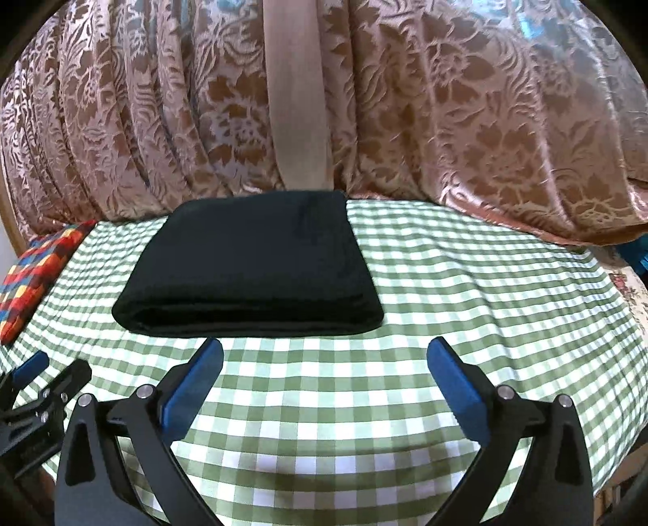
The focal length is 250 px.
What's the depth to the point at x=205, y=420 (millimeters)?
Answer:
163 millimeters
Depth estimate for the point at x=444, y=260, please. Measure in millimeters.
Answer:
325 millimeters
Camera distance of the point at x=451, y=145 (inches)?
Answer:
14.5 inches
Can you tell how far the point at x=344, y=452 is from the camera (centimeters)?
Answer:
14.7 centimeters
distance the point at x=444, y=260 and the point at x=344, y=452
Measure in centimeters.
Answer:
28.0 centimeters
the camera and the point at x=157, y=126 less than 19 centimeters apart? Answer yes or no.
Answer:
no
